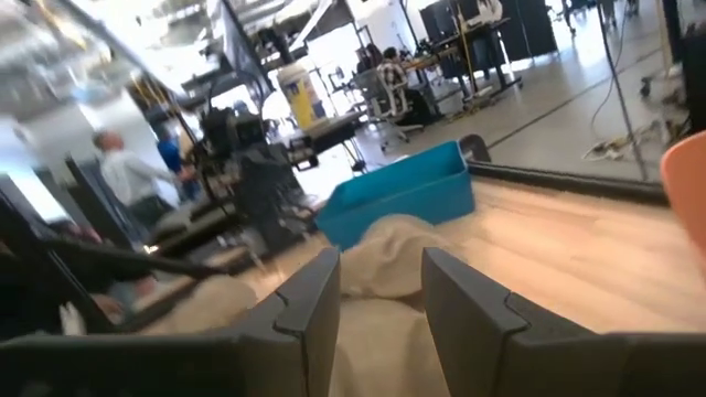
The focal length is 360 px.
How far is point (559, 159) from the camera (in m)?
2.537
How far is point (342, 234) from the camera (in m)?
0.572
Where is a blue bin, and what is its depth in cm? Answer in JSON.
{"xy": [437, 203], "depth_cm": 53.0}
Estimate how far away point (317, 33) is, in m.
4.681
